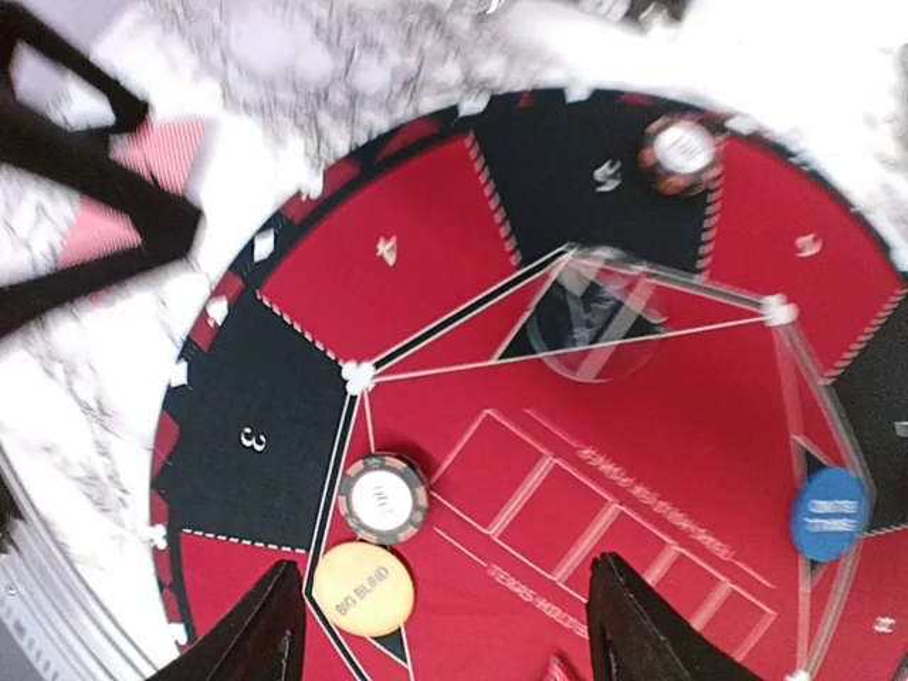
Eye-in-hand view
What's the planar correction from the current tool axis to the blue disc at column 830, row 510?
right by 194 mm, then down by 70 mm
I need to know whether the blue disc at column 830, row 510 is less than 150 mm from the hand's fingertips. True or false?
false
